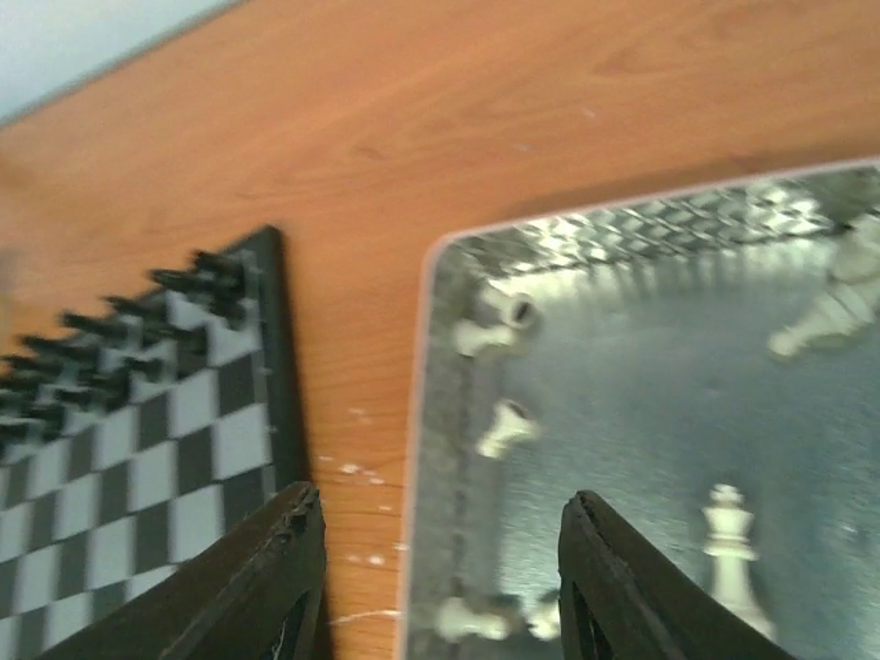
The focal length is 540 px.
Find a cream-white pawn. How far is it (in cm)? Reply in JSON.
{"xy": [514, 425], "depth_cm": 21.4}
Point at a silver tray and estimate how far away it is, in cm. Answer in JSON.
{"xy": [649, 381], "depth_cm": 20.8}
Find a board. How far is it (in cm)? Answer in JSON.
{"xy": [142, 480], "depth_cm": 29.5}
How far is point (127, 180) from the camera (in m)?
0.44
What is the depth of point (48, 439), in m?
0.34
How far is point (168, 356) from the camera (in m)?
0.32
